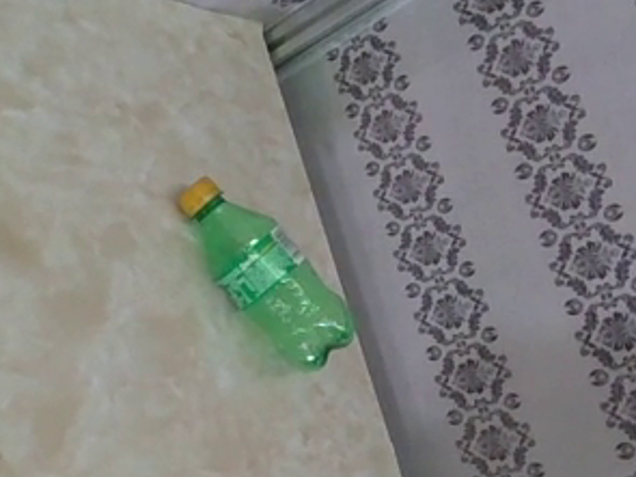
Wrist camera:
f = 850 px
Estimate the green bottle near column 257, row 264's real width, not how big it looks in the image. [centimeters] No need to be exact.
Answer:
6 centimeters.
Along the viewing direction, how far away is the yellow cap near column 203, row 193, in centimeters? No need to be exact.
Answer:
62 centimeters.
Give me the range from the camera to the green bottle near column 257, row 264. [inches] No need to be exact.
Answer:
24 inches.
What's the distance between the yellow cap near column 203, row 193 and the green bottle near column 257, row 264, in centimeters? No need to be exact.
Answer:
7 centimeters.
